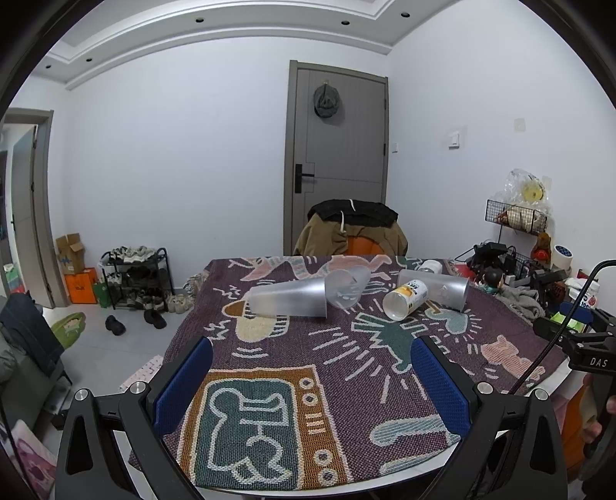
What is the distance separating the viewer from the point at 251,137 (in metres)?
1.600

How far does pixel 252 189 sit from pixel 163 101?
1159mm

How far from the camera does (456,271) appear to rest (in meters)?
0.731

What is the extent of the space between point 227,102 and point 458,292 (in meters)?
1.944

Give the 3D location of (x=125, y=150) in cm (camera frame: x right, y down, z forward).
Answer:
(-155.9, -98.5, 136.6)

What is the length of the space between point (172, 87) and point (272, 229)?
5.118 ft

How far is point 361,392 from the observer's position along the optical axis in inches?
11.38

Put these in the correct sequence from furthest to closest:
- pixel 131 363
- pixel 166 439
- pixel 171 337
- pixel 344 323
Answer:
pixel 171 337
pixel 131 363
pixel 344 323
pixel 166 439

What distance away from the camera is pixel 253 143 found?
162.4cm

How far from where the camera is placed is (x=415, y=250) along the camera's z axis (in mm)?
1602

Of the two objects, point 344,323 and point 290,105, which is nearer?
point 344,323

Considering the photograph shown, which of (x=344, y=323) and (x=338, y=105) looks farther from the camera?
(x=338, y=105)

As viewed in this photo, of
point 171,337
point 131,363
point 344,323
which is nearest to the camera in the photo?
point 344,323

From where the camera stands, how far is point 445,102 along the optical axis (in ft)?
3.354

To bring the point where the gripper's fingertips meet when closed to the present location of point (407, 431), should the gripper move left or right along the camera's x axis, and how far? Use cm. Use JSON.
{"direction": "right", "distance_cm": 12.0}

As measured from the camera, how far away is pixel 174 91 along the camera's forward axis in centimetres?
129.2

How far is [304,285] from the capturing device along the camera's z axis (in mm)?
446

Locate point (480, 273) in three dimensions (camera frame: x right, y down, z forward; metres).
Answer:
(0.571, 0.020, 0.644)

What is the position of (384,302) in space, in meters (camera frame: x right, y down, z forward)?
(0.157, 0.074, 0.479)

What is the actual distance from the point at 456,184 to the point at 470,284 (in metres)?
0.797

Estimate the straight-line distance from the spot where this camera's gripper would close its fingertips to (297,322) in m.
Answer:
0.333

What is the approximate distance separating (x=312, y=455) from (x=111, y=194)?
231.3cm

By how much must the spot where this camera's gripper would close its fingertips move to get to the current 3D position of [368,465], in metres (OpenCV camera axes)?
(0.063, 0.178, 0.052)

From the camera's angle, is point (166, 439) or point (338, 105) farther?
point (338, 105)

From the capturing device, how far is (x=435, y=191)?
1.318 m

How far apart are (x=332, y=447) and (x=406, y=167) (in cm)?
183.9

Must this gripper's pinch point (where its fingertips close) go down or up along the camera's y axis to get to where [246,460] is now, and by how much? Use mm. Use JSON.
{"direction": "down", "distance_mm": 172}
